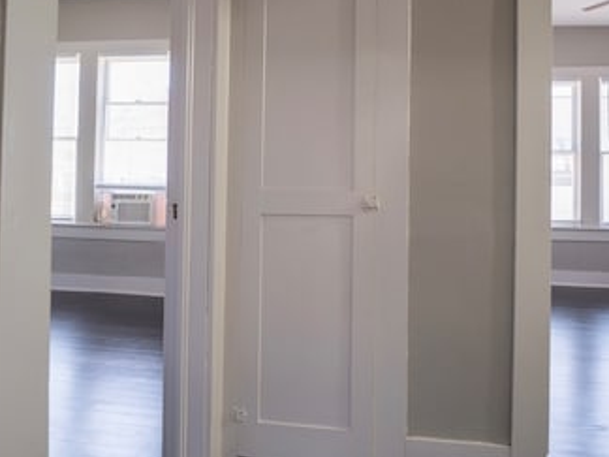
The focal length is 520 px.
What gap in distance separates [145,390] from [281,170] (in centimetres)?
153

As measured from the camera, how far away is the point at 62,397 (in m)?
2.83

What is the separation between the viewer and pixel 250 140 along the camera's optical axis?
6.82 feet

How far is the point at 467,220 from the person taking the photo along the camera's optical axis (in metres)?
1.92

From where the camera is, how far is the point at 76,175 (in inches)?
207

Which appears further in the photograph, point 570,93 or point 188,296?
point 570,93

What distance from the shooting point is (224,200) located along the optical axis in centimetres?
208

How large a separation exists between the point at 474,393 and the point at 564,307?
10.2 feet

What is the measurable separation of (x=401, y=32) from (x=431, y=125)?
37 cm

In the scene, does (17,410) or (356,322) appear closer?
(17,410)

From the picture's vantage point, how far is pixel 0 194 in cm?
100

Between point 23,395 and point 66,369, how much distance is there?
7.58 feet

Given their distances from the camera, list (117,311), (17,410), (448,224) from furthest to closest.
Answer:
(117,311) > (448,224) > (17,410)

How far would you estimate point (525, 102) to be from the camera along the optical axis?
5.88 feet

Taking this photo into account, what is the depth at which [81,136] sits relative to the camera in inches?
206

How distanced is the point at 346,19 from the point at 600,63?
14.7ft

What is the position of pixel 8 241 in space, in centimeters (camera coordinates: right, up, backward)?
(-55, -2, -103)

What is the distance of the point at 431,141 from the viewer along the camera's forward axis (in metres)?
1.92

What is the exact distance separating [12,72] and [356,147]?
1234mm

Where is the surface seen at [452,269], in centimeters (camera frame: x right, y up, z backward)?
(56, -15, -195)

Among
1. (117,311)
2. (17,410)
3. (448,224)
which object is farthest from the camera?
(117,311)

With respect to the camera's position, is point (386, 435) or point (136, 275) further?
point (136, 275)

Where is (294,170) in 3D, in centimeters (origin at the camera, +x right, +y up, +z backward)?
(-3, 24, -205)
